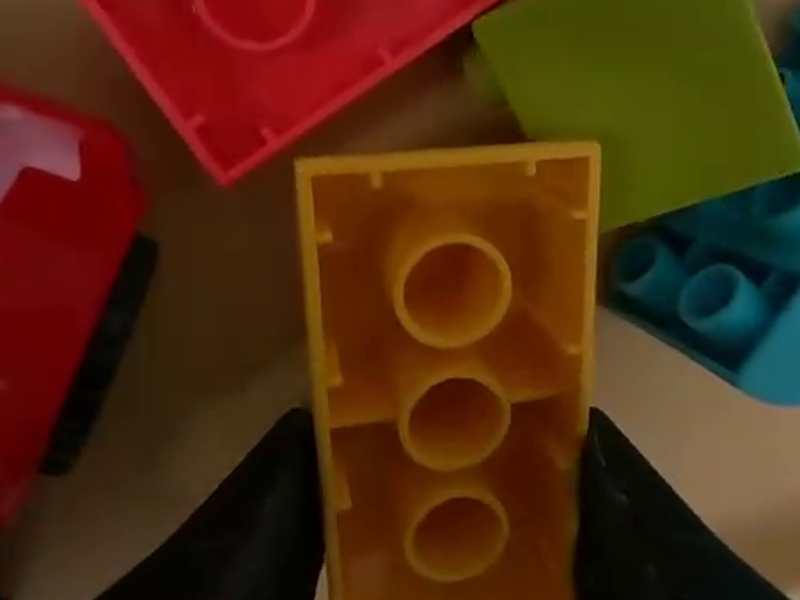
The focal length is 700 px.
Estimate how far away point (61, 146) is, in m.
0.063
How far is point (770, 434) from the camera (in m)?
0.127
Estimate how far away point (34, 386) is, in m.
0.061
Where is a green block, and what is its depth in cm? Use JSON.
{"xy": [635, 50], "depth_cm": 7.9}
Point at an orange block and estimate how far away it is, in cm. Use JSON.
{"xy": [419, 476], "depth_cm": 8.4}
